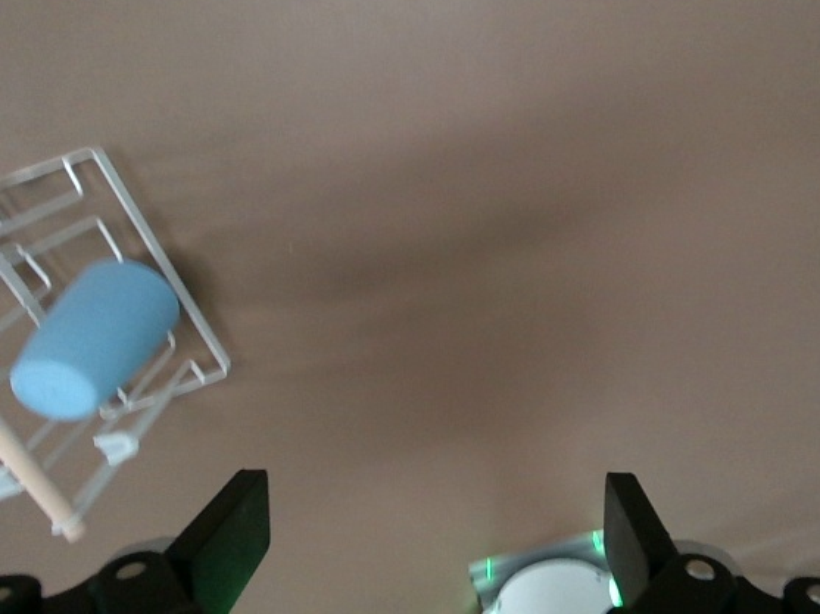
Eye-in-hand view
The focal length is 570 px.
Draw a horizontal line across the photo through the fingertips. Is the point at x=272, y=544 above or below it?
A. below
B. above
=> A
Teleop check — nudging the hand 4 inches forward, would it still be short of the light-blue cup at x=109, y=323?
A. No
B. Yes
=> B
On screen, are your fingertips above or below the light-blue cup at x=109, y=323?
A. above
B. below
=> B
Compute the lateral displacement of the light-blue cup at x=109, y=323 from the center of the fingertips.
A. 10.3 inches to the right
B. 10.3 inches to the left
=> B
